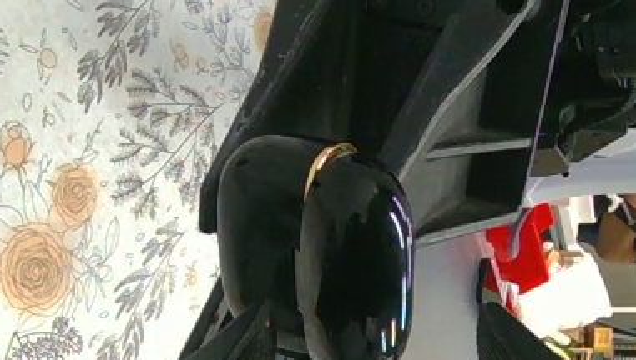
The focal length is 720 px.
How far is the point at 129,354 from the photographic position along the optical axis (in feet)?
1.24

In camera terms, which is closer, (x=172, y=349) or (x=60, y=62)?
(x=60, y=62)

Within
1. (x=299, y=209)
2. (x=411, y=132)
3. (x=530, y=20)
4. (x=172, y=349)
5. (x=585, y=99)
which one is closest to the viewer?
(x=299, y=209)

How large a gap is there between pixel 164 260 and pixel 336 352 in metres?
0.28

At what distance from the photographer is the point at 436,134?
0.18 m

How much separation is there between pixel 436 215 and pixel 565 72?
154 mm

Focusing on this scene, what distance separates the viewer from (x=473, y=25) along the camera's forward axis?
18.1 centimetres

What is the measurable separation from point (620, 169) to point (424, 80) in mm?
342

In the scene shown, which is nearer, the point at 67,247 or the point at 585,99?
the point at 585,99

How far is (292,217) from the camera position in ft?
0.49

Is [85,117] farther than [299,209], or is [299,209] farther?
[85,117]

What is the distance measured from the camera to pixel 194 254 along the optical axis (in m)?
0.43

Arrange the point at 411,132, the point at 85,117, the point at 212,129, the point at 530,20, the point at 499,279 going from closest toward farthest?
the point at 411,132 < the point at 530,20 < the point at 85,117 < the point at 212,129 < the point at 499,279

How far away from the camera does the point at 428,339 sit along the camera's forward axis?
2.552 feet

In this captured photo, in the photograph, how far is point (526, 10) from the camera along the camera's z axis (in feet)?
0.60

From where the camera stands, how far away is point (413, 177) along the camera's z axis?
17.2cm

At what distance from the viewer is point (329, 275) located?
0.453 ft

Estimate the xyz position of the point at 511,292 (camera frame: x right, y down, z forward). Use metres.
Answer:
(0.300, 0.174, 1.079)

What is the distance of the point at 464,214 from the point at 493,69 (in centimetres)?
4.3

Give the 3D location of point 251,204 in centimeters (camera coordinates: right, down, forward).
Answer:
(-1.4, 0.5, 15.5)

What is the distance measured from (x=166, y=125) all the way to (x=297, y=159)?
28.2cm

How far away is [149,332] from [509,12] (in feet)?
0.92

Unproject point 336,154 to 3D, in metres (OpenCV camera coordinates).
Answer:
(0.004, -0.005, 0.151)
